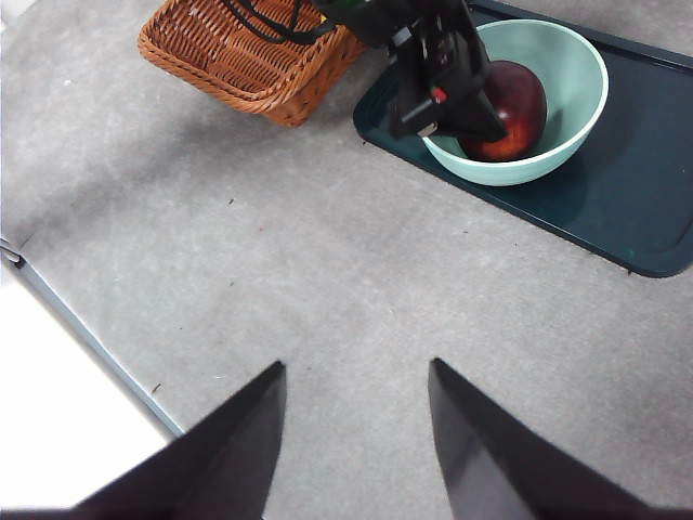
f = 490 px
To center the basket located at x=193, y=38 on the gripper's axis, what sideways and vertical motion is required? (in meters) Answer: left: 0.154, up: 0.099
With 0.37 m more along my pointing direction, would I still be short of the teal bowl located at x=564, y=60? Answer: no
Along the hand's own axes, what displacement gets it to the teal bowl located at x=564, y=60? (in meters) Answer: right: 0.138, up: 0.077, forward: 0.245
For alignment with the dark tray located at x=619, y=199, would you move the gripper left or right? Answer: right
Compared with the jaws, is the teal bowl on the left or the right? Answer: right
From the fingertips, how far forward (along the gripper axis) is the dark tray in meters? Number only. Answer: 0.204
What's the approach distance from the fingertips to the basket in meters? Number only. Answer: 0.409
